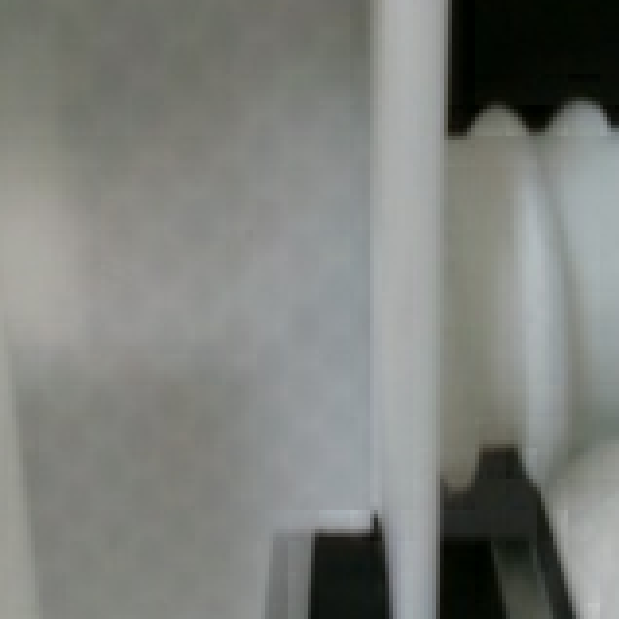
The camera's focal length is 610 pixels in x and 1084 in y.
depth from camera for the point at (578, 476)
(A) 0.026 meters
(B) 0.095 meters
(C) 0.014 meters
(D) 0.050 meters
(B)
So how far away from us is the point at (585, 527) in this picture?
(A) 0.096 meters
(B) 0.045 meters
(A)
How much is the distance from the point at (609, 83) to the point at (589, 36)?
0.005 meters
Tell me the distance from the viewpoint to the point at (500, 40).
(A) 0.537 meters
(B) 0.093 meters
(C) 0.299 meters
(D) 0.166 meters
(B)
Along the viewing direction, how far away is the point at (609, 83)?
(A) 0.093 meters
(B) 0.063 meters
(A)
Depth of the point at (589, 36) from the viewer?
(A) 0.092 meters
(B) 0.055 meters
(A)
